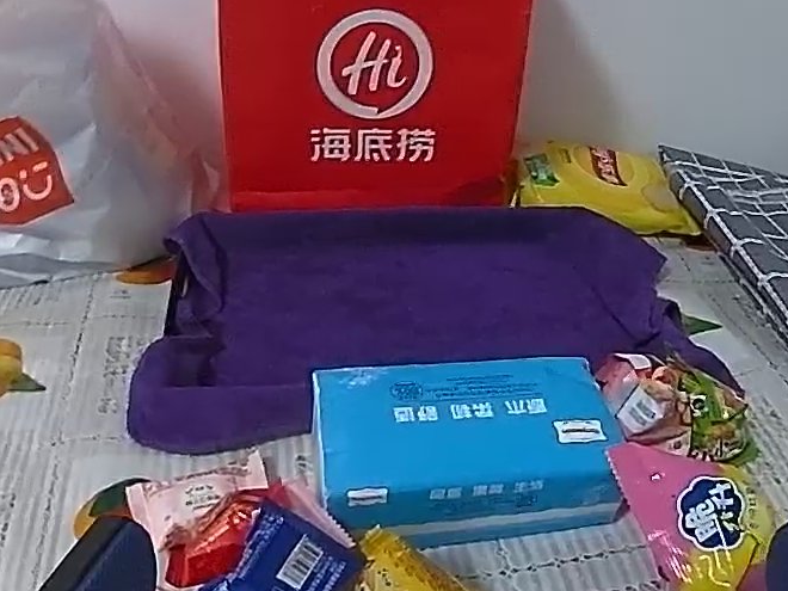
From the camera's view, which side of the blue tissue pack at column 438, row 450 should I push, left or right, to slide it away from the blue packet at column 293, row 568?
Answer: left
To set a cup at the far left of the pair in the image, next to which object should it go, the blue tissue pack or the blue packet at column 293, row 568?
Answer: the blue packet
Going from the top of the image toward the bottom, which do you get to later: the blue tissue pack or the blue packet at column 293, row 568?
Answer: the blue packet
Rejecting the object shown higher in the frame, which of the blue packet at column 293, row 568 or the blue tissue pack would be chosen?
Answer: the blue packet
